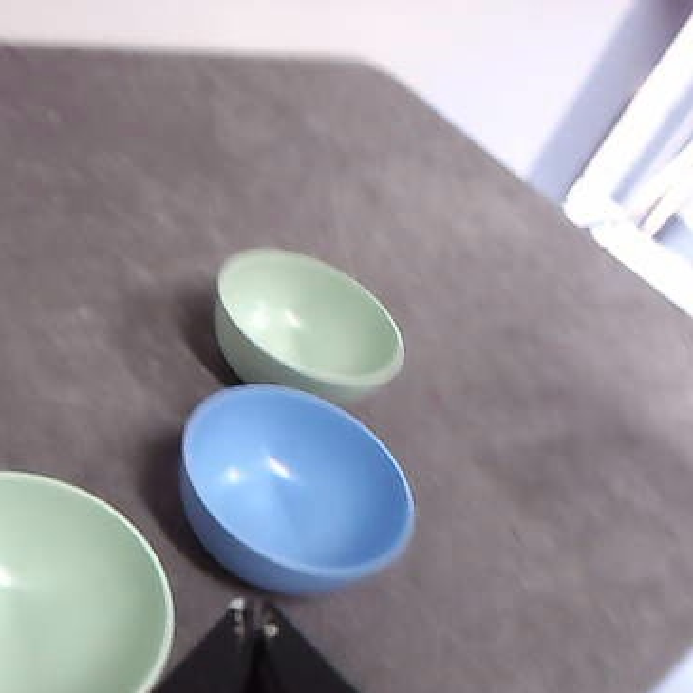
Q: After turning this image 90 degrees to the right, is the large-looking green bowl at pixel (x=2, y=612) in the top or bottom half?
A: Top.
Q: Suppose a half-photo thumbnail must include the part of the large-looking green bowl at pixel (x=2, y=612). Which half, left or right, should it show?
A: Left.
